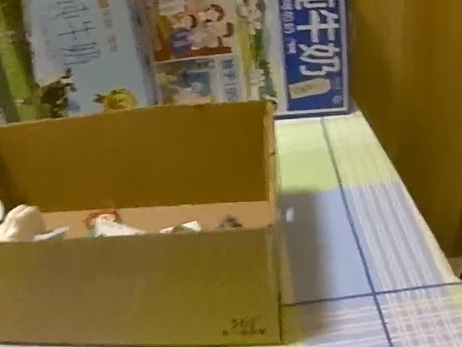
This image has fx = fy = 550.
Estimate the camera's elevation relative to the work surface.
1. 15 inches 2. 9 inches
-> 1
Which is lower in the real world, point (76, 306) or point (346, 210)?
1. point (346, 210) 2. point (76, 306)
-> 1
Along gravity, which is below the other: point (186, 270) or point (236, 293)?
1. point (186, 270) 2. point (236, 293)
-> 2
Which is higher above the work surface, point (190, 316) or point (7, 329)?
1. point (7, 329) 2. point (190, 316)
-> 2
